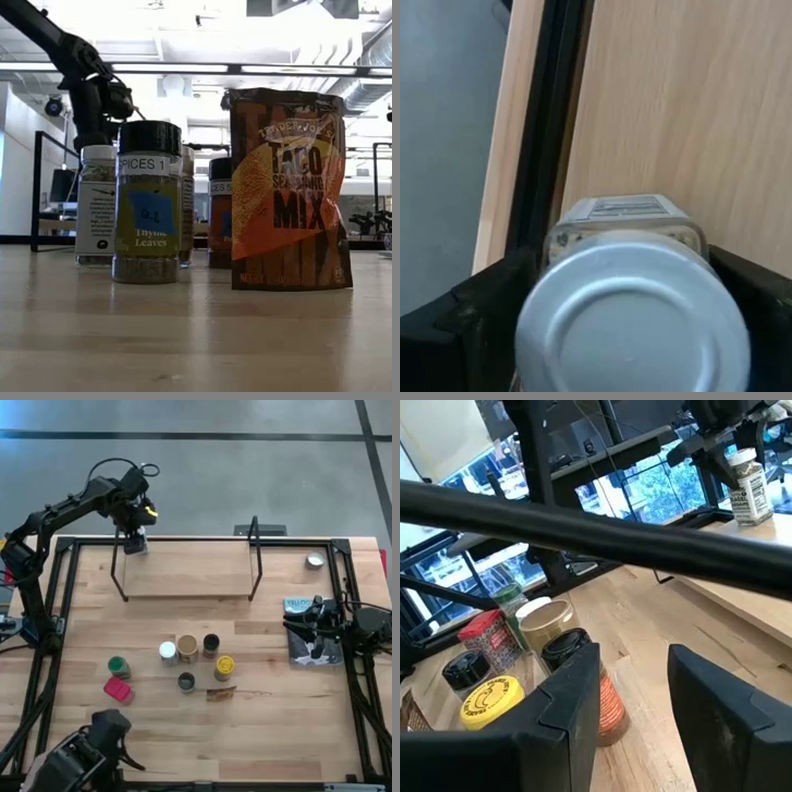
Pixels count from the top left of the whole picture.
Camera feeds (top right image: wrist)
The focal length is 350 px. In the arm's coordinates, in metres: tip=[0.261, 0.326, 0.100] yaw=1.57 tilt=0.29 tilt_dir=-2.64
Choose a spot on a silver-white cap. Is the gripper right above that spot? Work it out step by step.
Silver-white cap: at (632, 316)
Spot straight below the gripper: (617, 260)
Offset right in the picture ≈ 0.005 m
Offset up in the picture ≈ 0.001 m
Picture right, in the arm's axes = (cos(yaw), sin(yaw)) = (cos(1.57), sin(1.57)) = (0.001, 1.000)
Picture up, in the arm's axes = (-sin(yaw), cos(yaw)) = (-1.000, 0.001)
Move = offset right × picture right + offset up × picture up = 0.005 × (0.001, 1.000) + 0.001 × (-1.000, 0.001) = (-0.001, 0.005) m
Target = tip + move = (0.261, 0.326) + (-0.001, 0.005) = (0.260, 0.331) m
Length of the move = √((-0.001)² + 0.005²) = 0.005 m
Lined up (within 0.02 m)? 0.005 < 0.02, so yes
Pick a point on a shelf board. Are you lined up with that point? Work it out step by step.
Shelf board: at (757, 109)
Spot straight below the gripper: (617, 260)
Offset right in the picture ≈ 0.059 m
Offset up in the picture ≈ 0.054 m
Picture right, in the arm's axes = (cos(yaw), sin(yaw)) = (cos(1.57), sin(1.57)) = (0.001, 1.000)
Picture up, in the arm's axes = (-sin(yaw), cos(yaw)) = (-1.000, 0.001)
Move = offset right × picture right + offset up × picture up = 0.059 × (0.001, 1.000) + 0.054 × (-1.000, 0.001) = (-0.054, 0.059) m
Target = tip + move = (0.261, 0.326) + (-0.054, 0.059) = (0.207, 0.385) m
Length of the move = √((-0.054)² + 0.059²) = 0.080 m
Lined up (within 0.02 m)? 0.080 ≥ 0.02, so no
